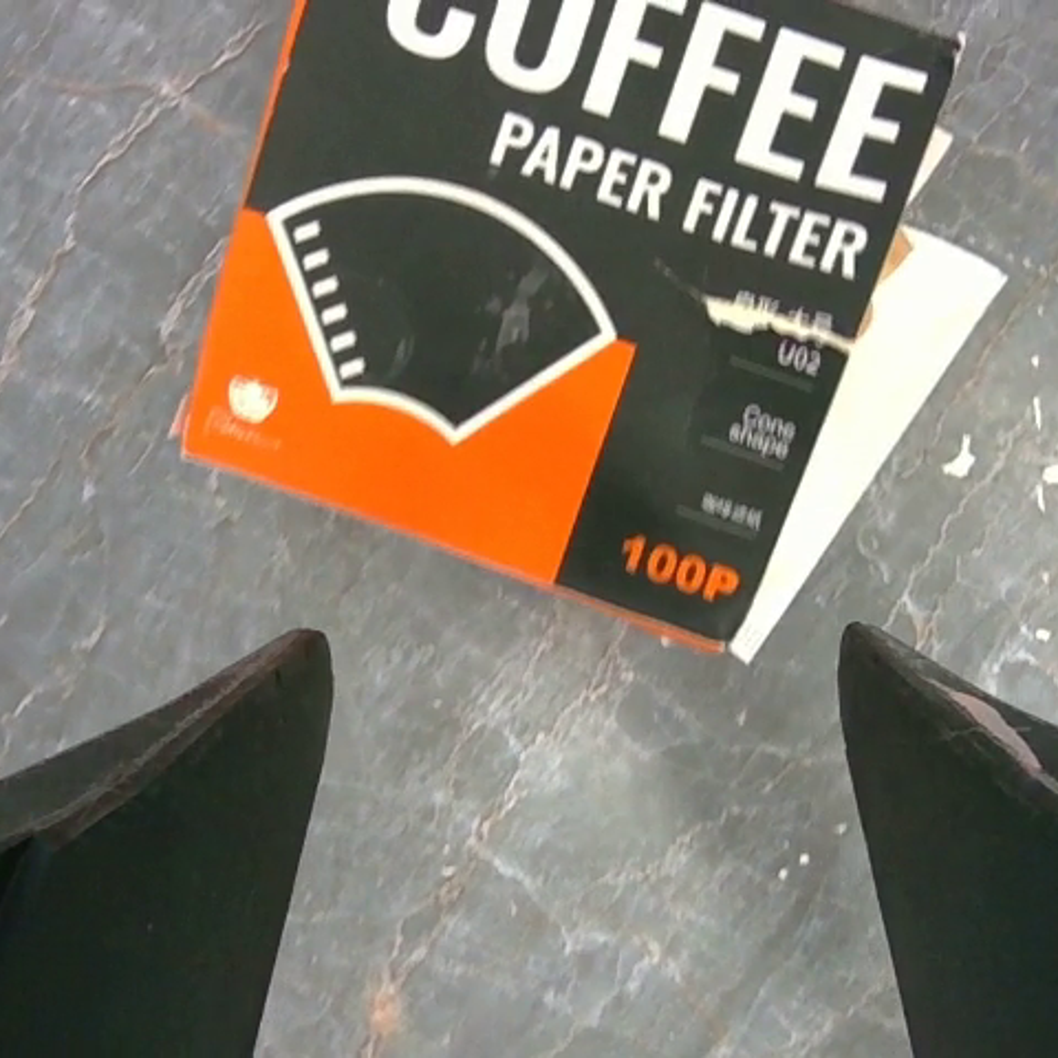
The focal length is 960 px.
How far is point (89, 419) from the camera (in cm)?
26.9
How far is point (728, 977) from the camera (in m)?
0.28
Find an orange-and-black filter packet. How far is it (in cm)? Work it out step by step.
Pixel: (580, 186)
Edges: (262, 137), (850, 351)
Size in the image = sqrt((850 - 262)^2 + (351 - 137)^2) = 626 px
Physical size ≈ 12.9 cm
Depth = focal length * physical size / size in the image = 960 * 12.9 / 626 = 19.8 cm
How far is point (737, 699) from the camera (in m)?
0.26
